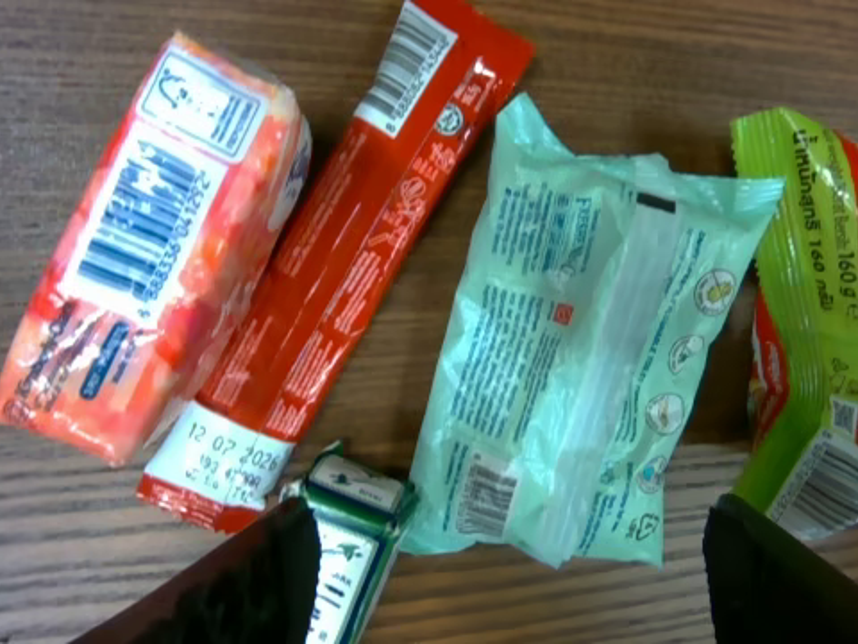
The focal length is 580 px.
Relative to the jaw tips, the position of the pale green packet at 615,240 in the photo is higher.
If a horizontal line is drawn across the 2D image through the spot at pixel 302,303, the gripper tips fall below it.
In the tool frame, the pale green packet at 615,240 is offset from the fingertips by 26 mm right, 27 mm up and 69 mm forward.
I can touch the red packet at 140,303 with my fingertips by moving 64 mm left, 32 mm up and 20 mm forward.
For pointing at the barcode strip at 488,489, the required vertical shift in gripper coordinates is down.
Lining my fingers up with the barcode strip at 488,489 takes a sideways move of 7 mm left.
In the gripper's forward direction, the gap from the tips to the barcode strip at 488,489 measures 52 mm.
